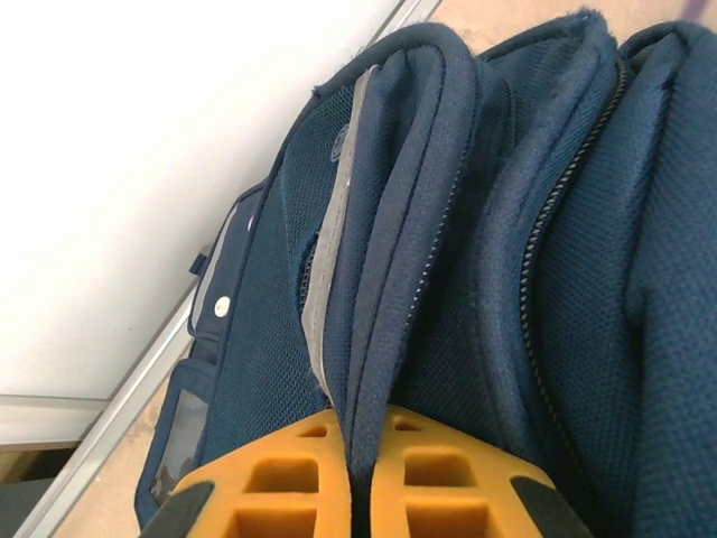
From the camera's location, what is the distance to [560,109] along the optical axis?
78 millimetres

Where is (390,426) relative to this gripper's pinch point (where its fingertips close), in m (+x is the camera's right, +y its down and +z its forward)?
(0.006, -0.005, -0.013)

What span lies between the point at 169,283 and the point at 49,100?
0.234m

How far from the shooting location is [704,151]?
65 mm

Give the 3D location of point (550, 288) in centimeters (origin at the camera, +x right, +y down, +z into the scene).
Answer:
(3.6, 0.4, 7.9)

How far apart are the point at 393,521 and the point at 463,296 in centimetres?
4.0

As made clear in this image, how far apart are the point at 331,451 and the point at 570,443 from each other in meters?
0.040

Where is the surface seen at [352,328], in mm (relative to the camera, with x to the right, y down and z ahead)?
(0, 11, 78)

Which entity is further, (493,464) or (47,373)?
(47,373)

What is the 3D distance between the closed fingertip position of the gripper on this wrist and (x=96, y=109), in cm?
37.4

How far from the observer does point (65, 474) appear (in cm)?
46.6

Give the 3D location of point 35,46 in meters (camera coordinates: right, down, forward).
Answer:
(-0.225, -0.155, 0.305)

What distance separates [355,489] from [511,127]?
7.3 centimetres

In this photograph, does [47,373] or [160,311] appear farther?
[160,311]

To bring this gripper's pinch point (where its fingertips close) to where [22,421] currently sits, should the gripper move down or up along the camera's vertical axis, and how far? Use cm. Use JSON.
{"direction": "down", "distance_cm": 13.5}

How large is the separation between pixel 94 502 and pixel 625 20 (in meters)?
0.671

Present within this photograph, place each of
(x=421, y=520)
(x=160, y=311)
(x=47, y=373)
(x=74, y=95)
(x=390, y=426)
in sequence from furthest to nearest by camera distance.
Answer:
(x=160, y=311), (x=47, y=373), (x=74, y=95), (x=390, y=426), (x=421, y=520)

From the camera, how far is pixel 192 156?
0.442 metres

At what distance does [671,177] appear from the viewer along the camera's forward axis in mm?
67

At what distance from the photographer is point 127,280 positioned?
0.468m

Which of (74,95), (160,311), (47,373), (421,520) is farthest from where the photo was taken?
(160,311)

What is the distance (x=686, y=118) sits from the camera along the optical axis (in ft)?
0.225

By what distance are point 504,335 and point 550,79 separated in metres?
0.053

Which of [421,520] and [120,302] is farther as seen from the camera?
[120,302]

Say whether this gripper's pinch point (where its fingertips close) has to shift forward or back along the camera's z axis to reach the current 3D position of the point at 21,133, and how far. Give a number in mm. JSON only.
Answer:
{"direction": "forward", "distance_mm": 233}

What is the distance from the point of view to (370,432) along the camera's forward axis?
0.224ft

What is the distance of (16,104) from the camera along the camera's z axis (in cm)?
31.5
